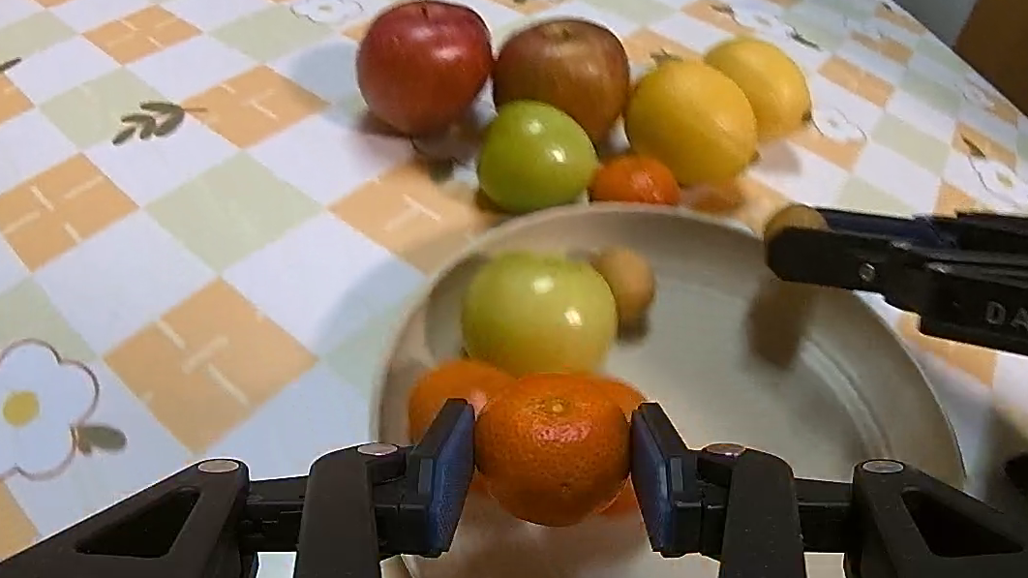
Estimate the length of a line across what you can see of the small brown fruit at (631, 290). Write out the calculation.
Physical size: about 2.8 cm
Edge pixels: (614, 248), (643, 321)
Size in pixels = sqrt((643 - 614)^2 + (321 - 248)^2) = 79 px
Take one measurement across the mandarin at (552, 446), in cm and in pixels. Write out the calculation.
Physical size: about 3.2 cm
Edge pixels: (539, 525), (566, 374)
Size in pixels = sqrt((566 - 539)^2 + (525 - 374)^2) = 153 px
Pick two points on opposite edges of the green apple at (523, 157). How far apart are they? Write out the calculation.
Physical size: about 4.6 cm
Edge pixels: (482, 143), (590, 182)
Size in pixels = sqrt((590 - 482)^2 + (182 - 143)^2) = 115 px
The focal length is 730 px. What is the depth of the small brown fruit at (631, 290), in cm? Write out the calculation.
Distance = focal length * physical size / size in pixels = 730 * 2.8 / 79 = 25.9 cm
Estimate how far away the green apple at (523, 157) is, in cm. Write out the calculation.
Distance = focal length * physical size / size in pixels = 730 * 4.6 / 115 = 29.2 cm
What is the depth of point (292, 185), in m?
0.30
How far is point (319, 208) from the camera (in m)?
0.29
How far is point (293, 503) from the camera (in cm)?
9.6
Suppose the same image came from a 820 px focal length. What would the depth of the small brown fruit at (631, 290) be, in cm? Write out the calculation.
Distance = focal length * physical size / size in pixels = 820 * 2.8 / 79 = 29.1 cm
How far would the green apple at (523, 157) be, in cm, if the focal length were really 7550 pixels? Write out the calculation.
Distance = focal length * physical size / size in pixels = 7550 * 4.6 / 115 = 302.0 cm
